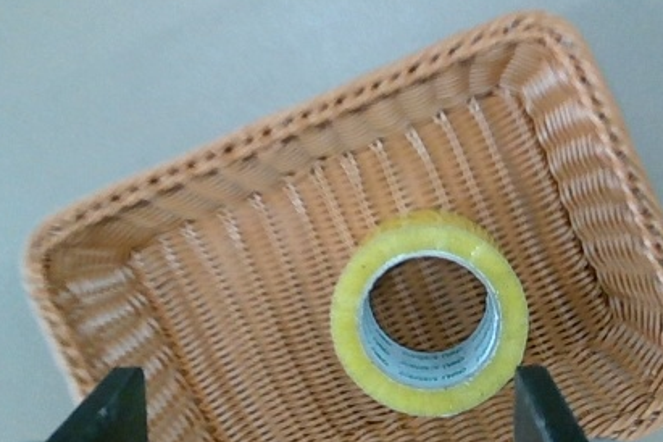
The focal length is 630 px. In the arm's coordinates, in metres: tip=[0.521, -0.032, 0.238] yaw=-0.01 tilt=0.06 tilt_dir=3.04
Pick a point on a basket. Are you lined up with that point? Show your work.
Basket: pixel (171, 220)
Where the gripper would land: (378, 210)
Gap right in the picture ≈ -0.130 m
Gap up in the picture ≈ -0.001 m
Picture right, in the arm's axes = (cos(yaw), sin(yaw)) = (cos(-0.01), sin(-0.01)) = (1.000, -0.010)
Picture up, in the arm's axes = (-sin(yaw), cos(yaw)) = (0.010, 1.000)
Move = gap right * picture right + gap up * picture up = -0.130 * (1.000, -0.010) + (-0.001) * (0.010, 1.000) = (-0.130, 0.000) m
Goal = tip + move = (0.521, -0.032) + (-0.130, 0.000) = (0.391, -0.032) m
Length of the move = sqrt((-0.130)^2 + 0.000^2) = 0.130 m
Lined up (within 0.02 m)? 0.130 >= 0.02, so no
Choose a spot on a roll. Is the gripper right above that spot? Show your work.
Roll: pixel (429, 312)
Where the gripper would land: (378, 210)
Gap right in the picture ≈ 0.032 m
Gap up in the picture ≈ -0.067 m
Picture right, in the arm's axes = (cos(yaw), sin(yaw)) = (cos(-0.01), sin(-0.01)) = (1.000, -0.010)
Picture up, in the arm's axes = (-sin(yaw), cos(yaw)) = (0.010, 1.000)
Move = gap right * picture right + gap up * picture up = 0.032 * (1.000, -0.010) + (-0.067) * (0.010, 1.000) = (0.031, -0.067) m
Goal = tip + move = (0.521, -0.032) + (0.031, -0.067) = (0.552, -0.099) m
Length of the move = sqrt(0.031^2 + (-0.067)^2) = 0.074 m
Lined up (within 0.02 m)? 0.074 >= 0.02, so no
